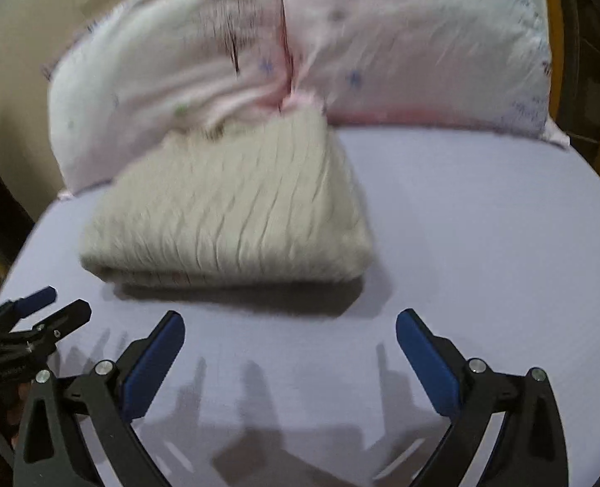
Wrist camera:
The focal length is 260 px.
From this vantage point, how far off is the point at 407,410?
110 mm
How much distance separates the camera from the point at 267,236?
127 mm
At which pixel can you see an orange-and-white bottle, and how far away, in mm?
I don't see an orange-and-white bottle.
